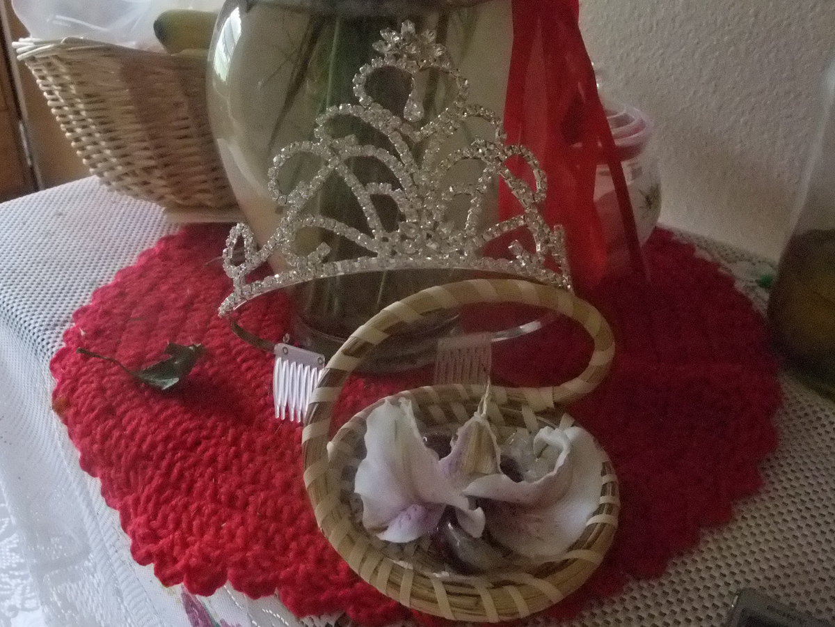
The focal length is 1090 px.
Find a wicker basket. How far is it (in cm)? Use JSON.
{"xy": [135, 120], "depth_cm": 57.4}
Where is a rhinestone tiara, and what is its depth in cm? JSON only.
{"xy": [408, 195], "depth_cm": 45.8}
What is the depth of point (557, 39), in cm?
48.4
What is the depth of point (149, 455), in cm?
48.4
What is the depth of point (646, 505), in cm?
45.2
